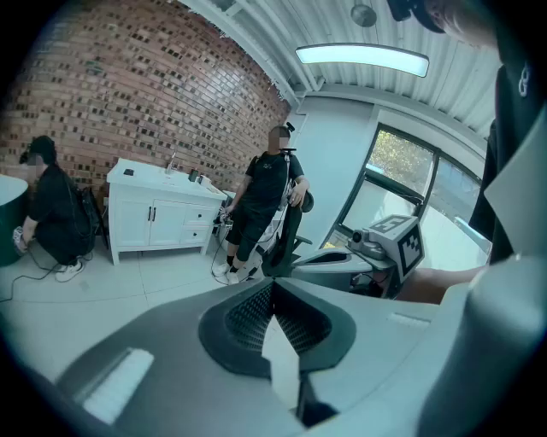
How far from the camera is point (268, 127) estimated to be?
174.4 cm

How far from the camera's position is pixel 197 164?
1.300 meters

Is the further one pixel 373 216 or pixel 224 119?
pixel 373 216

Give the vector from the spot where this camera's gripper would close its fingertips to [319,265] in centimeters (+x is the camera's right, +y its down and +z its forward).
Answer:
(4.5, 0.3, 3.2)

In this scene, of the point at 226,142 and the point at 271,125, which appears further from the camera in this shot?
the point at 271,125

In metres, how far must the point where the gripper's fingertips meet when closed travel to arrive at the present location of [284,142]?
1.170

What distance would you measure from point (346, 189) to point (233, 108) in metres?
1.663

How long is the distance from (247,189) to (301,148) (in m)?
1.104

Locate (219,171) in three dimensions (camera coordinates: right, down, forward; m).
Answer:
(-0.721, -0.595, 1.573)

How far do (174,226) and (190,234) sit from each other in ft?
0.638

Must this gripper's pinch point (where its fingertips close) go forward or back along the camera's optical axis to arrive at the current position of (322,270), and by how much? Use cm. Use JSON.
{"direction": "forward", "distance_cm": 2.3}

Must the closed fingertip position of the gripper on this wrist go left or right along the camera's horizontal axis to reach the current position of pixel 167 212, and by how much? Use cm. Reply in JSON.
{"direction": "left", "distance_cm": 90.5}

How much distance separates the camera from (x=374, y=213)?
1456mm

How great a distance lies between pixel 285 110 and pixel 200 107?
1.377 metres

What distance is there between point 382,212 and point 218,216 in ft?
6.543

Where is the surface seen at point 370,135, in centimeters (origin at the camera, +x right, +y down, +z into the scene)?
(118.0, -101.0, 121.6)

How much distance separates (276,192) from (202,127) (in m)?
1.086

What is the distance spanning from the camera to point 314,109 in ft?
5.192

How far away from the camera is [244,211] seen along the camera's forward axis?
1.159 meters

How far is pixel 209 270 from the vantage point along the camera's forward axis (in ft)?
4.279

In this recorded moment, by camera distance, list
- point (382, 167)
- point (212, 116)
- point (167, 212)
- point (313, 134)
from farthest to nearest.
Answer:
1. point (313, 134)
2. point (382, 167)
3. point (212, 116)
4. point (167, 212)

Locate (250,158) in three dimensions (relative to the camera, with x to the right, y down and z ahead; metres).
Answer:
(-0.352, -0.888, 1.832)

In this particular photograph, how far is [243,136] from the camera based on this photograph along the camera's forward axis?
1.537 meters

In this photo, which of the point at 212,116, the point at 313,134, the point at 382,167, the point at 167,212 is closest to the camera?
the point at 167,212

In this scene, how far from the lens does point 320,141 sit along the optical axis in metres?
1.567

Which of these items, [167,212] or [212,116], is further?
[212,116]

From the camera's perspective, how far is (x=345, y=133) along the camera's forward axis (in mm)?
1384
